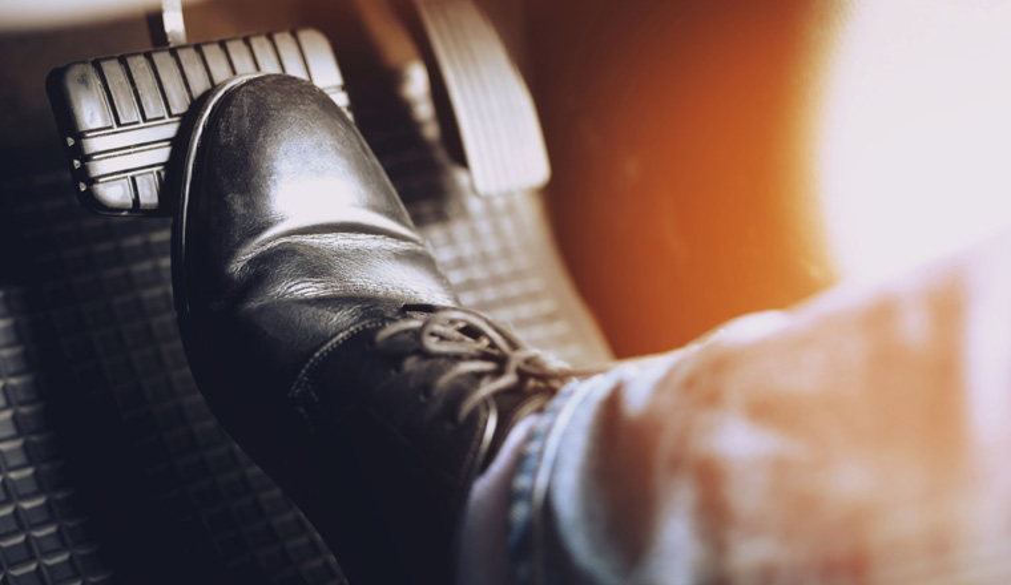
- the ribbed rubber pedal pad at (156, 101) camera depth (centimeters): 52.4
- the point at (991, 315) camera depth (centimeters): 32.5
- the point at (1007, 473) camera depth (centimeters): 32.4
- the point at (499, 100) camera depth (centimeters): 63.3
